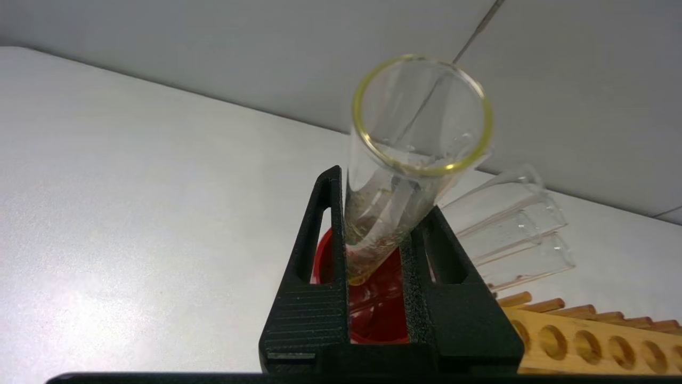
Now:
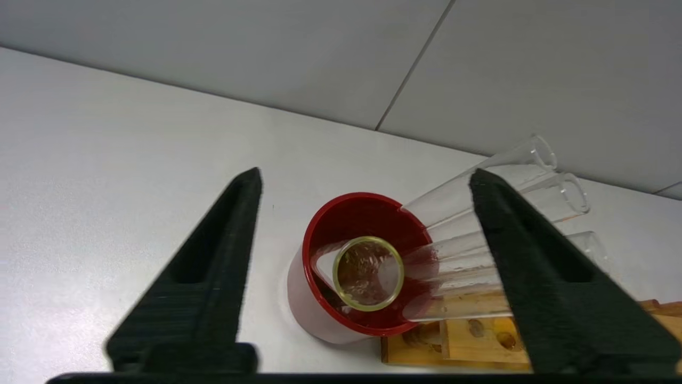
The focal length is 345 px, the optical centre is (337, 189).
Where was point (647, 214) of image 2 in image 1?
[645, 236]
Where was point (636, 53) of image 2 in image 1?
[638, 89]
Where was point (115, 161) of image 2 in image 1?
[156, 165]
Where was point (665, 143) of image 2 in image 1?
[664, 170]
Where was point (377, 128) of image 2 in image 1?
[394, 144]
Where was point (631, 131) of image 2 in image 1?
[632, 158]
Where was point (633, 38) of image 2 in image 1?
[636, 76]
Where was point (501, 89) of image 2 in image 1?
[512, 115]
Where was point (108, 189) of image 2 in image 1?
[149, 191]
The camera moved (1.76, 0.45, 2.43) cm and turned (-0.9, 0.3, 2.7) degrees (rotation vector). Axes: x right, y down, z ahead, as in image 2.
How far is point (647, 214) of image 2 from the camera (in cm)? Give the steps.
Match in image 1: (645, 236)
Lens distortion: small
Corrected for the turn = (645, 236) rotated by (0.9, -0.3, -2.7) degrees = (643, 216)
Disparity in x = 643 - 647 = -4 px, too small to triangulate
Estimated depth ≈ 42.7 cm
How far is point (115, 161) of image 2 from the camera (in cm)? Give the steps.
Match in image 1: (156, 165)
Lens distortion: small
Corrected for the turn = (156, 165) rotated by (0.9, -0.3, -2.7) degrees = (152, 168)
Disparity in x = 152 - 115 = 37 px
Pixels from centre = 152 - 337 = -185 px
Depth = (focal length * move right - pixels from centre * move ahead) / disparity = (345 * 1.76 - (-185) * 2.43) / 37 = (607.2 - (-449.55)) / 37 = 1056.75 / 37 = 28.6 cm
